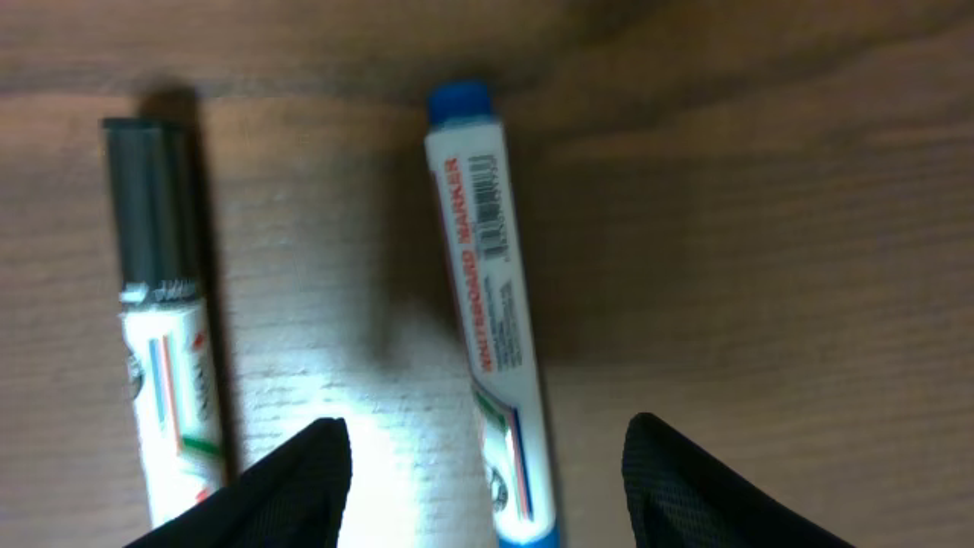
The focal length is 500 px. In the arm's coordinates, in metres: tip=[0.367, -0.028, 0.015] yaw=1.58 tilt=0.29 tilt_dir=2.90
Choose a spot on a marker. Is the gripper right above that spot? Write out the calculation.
Marker: at (464, 139)
Where the gripper would land: (477, 419)
Offset right in the picture ≈ -0.003 m
Offset up in the picture ≈ 0.060 m
Picture right, in the arm's axes = (cos(yaw), sin(yaw)) = (cos(1.58), sin(1.58)) = (-0.009, 1.000)
Picture up, in the arm's axes = (-sin(yaw), cos(yaw)) = (-1.000, -0.009)
Move = offset right * picture right + offset up * picture up = -0.003 * (-0.009, 1.000) + 0.060 * (-1.000, -0.009) = (-0.060, -0.004) m
Target = tip + move = (0.367, -0.028) + (-0.060, -0.004) = (0.307, -0.032) m
Length of the move = sqrt((-0.060)^2 + (-0.004)^2) = 0.060 m
Lined up (within 0.02 m)? 0.060 >= 0.02, so no
